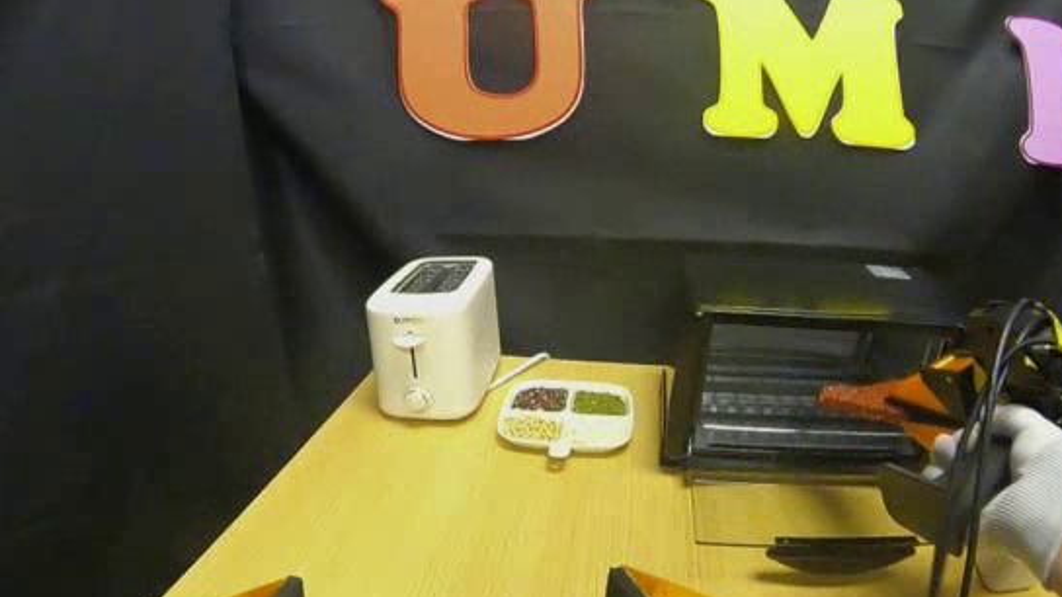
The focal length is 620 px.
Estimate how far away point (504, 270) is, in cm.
86.5
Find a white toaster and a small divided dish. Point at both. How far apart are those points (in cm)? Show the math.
White toaster: pixel (436, 324), depth ≈ 65.0 cm
Small divided dish: pixel (567, 416), depth ≈ 67.0 cm
Gap in the image plane ≈ 18.2 cm
Depth gap = 67.0 − 65.0 = 2.0 cm
Total distance = √(gap in the image plane² + depth gap²) = √(18.2² + 2.0²) = 18.3 cm
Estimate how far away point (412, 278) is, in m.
0.733
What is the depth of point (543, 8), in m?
0.757
